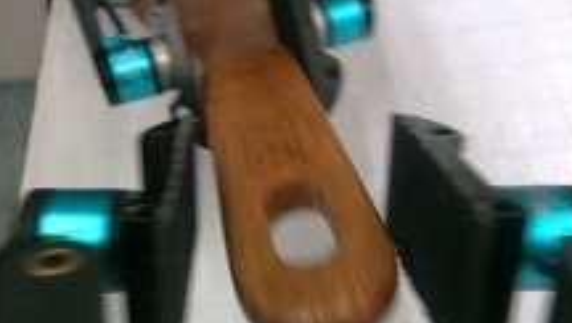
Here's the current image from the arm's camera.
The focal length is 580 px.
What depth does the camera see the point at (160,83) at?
About 139 mm
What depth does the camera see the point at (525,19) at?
About 234 mm
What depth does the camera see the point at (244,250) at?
About 85 mm
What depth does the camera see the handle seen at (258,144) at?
About 96 mm
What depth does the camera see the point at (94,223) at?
About 72 mm
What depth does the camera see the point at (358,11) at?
About 149 mm
